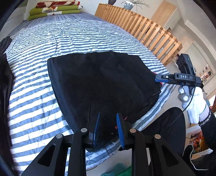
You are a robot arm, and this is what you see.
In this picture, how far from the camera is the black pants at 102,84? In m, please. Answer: 0.189 meters
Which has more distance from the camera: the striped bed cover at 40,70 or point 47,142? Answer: the striped bed cover at 40,70
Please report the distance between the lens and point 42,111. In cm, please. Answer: 11.6 centimeters
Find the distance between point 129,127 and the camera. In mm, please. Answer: 78 millimeters
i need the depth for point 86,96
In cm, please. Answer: 15.7 centimeters
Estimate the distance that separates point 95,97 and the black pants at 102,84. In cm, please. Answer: 4.0 centimeters
